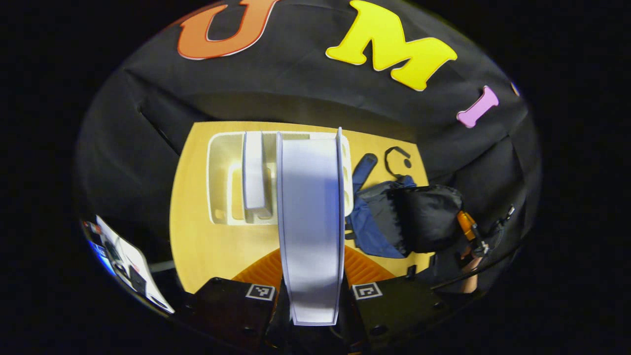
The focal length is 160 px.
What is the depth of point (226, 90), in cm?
36.3
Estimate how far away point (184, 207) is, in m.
0.363
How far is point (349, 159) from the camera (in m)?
0.414
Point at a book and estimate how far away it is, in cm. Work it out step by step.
Location: (310, 222)
Edges: (279, 230), (344, 228)
Span in pixels = √((344 − 279)² + (230 − 228)²) = 65 px
Physical span ≈ 4.2 cm
Depth = focal length × physical span / span in pixels = 160 × 4.2 / 65 = 10.3 cm
